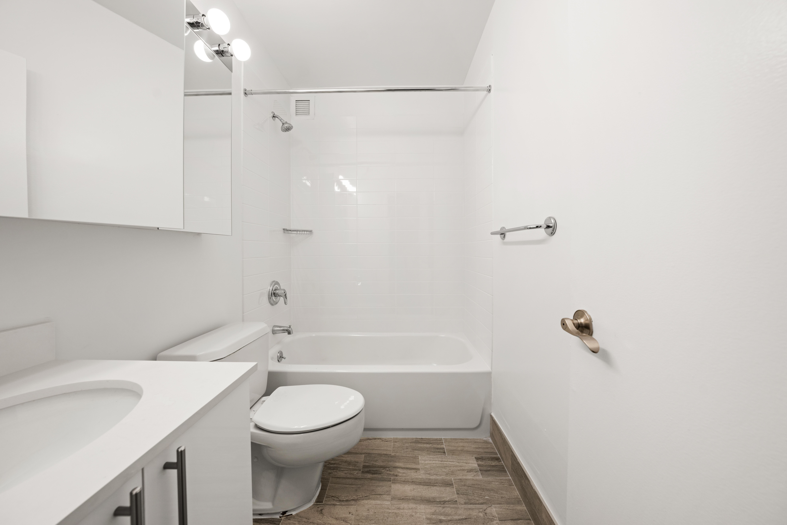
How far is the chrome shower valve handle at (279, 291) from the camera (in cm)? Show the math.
Opposite edges: (275, 280), (275, 305)
Physical span ≈ 18.6 cm
Apparent span = 305 − 280 = 25 px
Focal length ≈ 260 px
Distance = focal length × physical span ÷ apparent span = 260 × 18.6 ÷ 25 = 193.4 cm
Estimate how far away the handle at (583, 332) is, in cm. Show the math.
Opposite edges: (561, 319), (599, 349)
Physical span ≈ 11.5 cm
Apparent span = √((599 − 561)² + (349 − 319)²) = 48 px
Distance = focal length × physical span ÷ apparent span = 260 × 11.5 ÷ 48 = 62.3 cm
